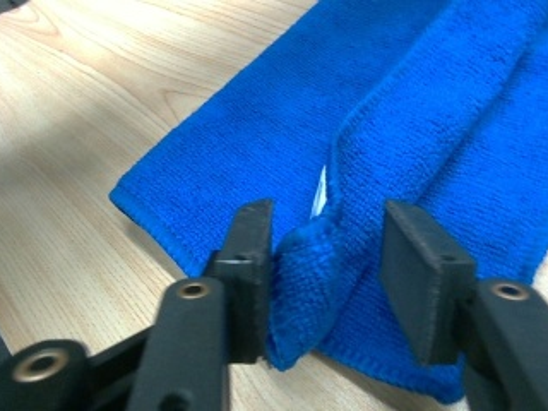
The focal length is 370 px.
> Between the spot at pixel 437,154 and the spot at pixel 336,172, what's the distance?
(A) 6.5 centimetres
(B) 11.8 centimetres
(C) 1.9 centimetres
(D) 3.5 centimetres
D
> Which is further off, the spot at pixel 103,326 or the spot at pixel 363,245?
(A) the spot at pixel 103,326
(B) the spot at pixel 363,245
A
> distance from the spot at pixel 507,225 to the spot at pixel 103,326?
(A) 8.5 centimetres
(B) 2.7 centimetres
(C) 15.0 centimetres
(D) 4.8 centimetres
C
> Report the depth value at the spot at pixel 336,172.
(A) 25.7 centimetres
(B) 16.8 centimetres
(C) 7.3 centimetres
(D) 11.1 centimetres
D
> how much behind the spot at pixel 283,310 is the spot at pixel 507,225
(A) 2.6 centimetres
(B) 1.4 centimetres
A
